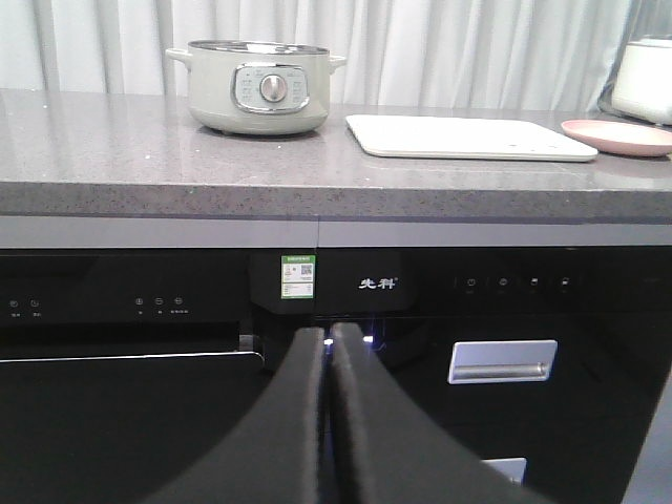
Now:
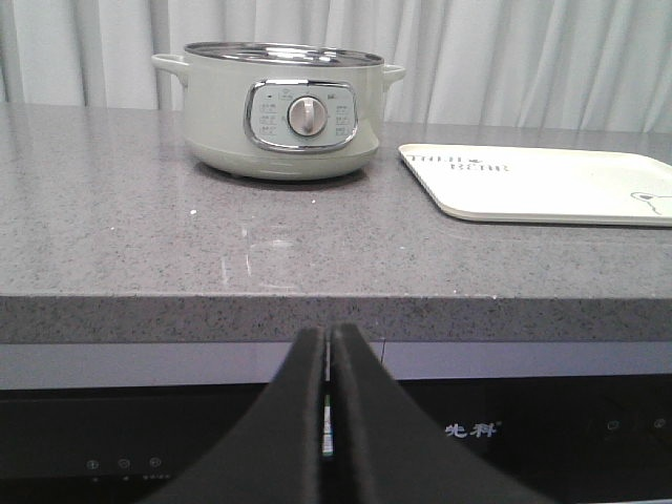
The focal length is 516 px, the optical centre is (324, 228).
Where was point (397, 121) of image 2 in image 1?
[352, 103]
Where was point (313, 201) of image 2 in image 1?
[279, 146]
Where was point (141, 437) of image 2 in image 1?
[169, 282]
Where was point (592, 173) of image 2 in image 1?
[485, 133]
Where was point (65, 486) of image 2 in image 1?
[120, 317]
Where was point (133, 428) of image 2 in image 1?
[165, 276]
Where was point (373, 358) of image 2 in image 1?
on the gripper
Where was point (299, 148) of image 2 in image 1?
[269, 110]
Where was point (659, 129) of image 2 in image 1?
[563, 108]
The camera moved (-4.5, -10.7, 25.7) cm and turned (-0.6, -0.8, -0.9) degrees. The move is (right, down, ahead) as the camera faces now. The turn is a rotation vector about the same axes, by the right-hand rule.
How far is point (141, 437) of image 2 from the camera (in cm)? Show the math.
Same point in image 1: (169, 282)
Lens distortion: small
Without the rotation = (169, 282) rotated by (0.6, 0.8, 0.9) degrees = (176, 274)
Disparity in y = 274 − 437 = -163 px
Pixels from centre = 274 − 228 = 46 px
Depth = (focal length × move down − pixels from centre × move ahead) ÷ disparity = (516 × (-10.7) − 46 × 25.7) ÷ (-163) = (-5521.2 − 1182.2) ÷ (-163) = -6703.4 ÷ (-163) = 41.1 cm
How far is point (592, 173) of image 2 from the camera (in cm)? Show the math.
Same point in image 1: (485, 133)
Lens distortion: small
Without the rotation = (485, 133) rotated by (0.6, 0.8, 0.9) degrees = (495, 130)
Disparity in x = 495 − 592 = -97 px
Pixels from centre = 495 − 324 = 171 px
Depth = (focal length × move right − pixels from centre × move ahead) ÷ disparity = (516 × (-4.5) − 171 × 25.7) ÷ (-97) = (-2322 − 4394.7) ÷ (-97) = -6716.7 ÷ (-97) = 69.2 cm
